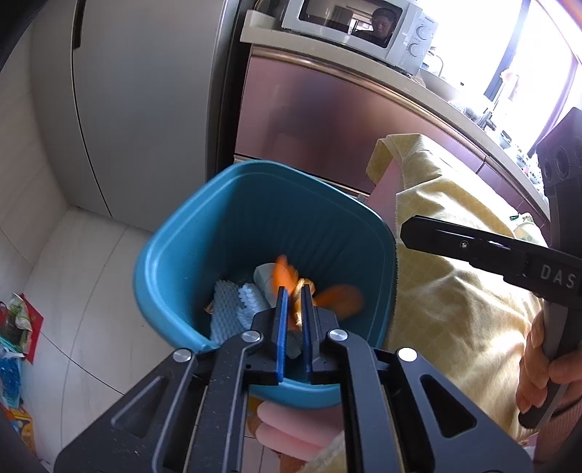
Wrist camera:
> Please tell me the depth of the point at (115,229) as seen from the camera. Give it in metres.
0.807 meters
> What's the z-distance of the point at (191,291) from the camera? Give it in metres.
0.233 meters
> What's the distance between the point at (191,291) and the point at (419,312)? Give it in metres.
0.227 meters
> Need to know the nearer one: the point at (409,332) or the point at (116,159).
the point at (409,332)
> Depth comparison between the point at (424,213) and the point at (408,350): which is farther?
the point at (424,213)
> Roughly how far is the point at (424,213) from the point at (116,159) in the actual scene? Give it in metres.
0.801 meters
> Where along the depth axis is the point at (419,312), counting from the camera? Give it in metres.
0.128 meters
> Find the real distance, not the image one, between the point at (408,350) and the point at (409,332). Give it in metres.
0.074 meters
